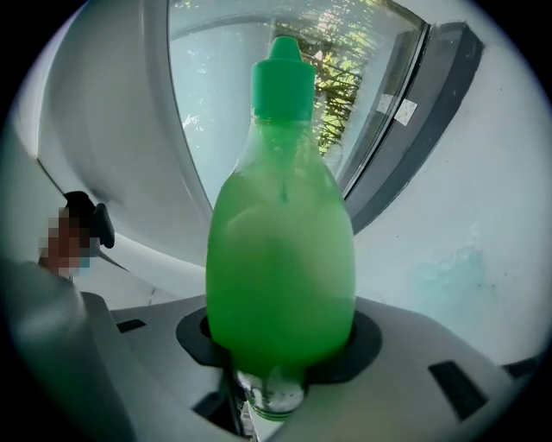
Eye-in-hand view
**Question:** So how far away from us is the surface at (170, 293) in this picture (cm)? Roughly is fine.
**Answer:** 45

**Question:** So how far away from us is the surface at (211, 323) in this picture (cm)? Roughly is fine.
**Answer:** 5

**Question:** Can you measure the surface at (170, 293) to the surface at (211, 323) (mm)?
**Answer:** 651

